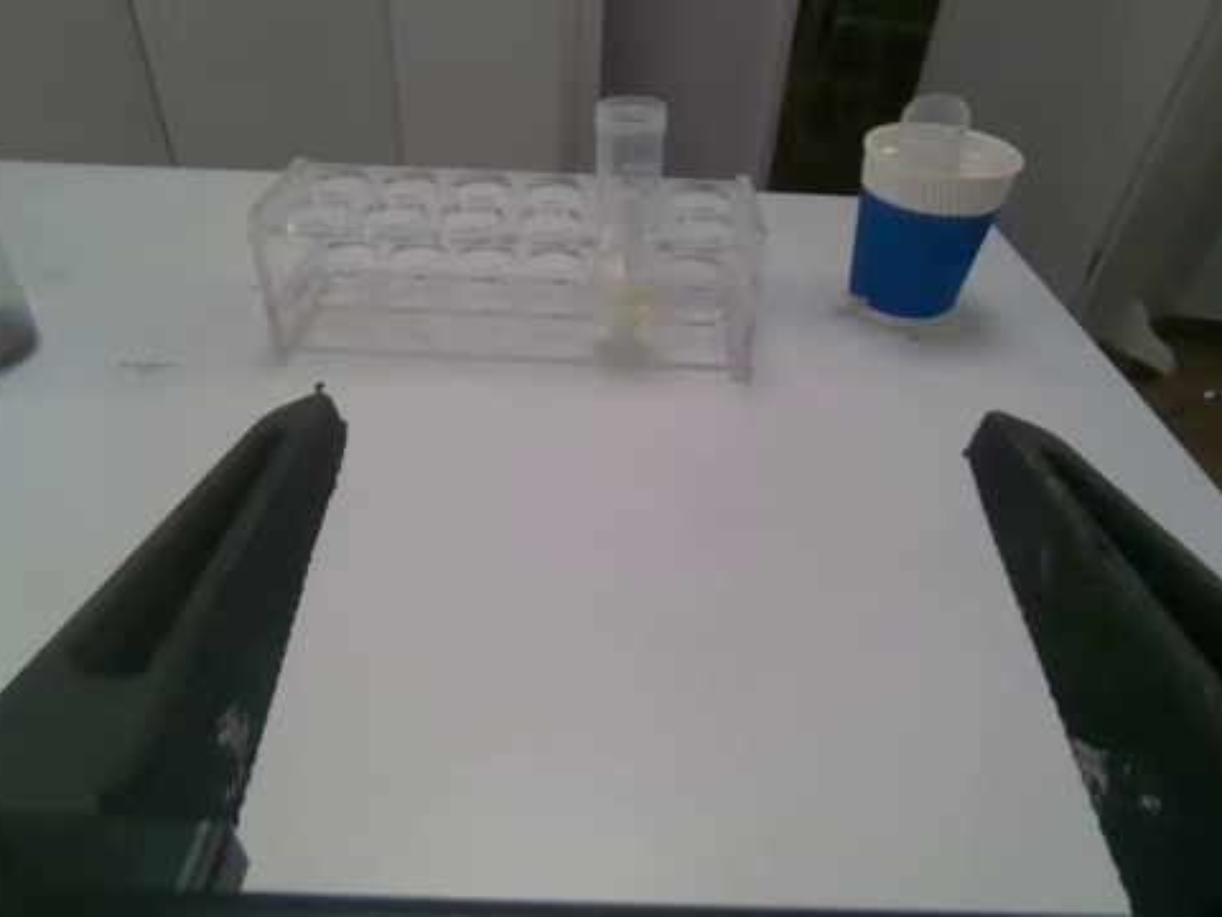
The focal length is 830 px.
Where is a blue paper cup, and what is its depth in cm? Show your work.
Location: (930, 207)
Endpoints: (859, 216), (985, 232)
Size in pixels = sqrt((985 - 859)^2 + (232 - 216)^2) = 127 px
True size: about 6.3 cm
Depth = focal length * true size / size in pixels = 830 * 6.3 / 127 = 41.2 cm
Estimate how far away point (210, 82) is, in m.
1.322
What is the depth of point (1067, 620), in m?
0.096
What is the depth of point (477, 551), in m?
0.319
